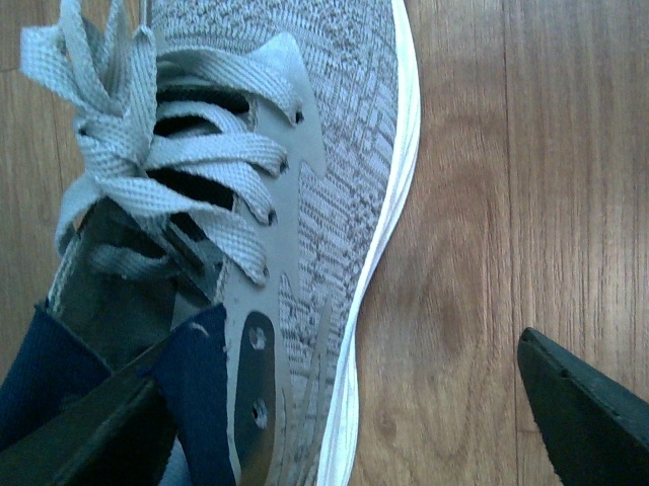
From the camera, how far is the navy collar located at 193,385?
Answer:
6.8 centimeters
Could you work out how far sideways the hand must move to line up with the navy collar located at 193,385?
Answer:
3.0 centimeters to the left
